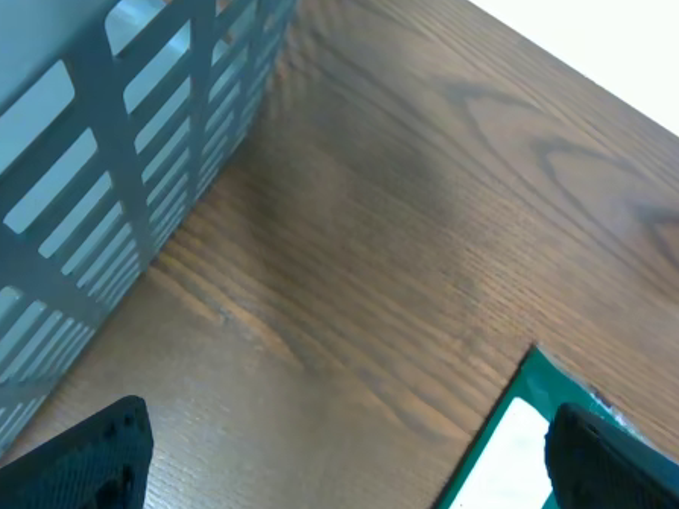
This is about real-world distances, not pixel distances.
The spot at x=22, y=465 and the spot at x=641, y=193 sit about 483 mm from each other.
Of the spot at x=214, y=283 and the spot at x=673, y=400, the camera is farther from the spot at x=673, y=400.
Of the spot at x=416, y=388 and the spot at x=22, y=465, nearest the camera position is the spot at x=22, y=465.
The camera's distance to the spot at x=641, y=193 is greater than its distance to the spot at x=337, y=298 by 93 mm.
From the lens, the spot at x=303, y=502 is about 296 mm away.
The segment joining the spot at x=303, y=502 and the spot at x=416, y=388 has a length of 101 mm.
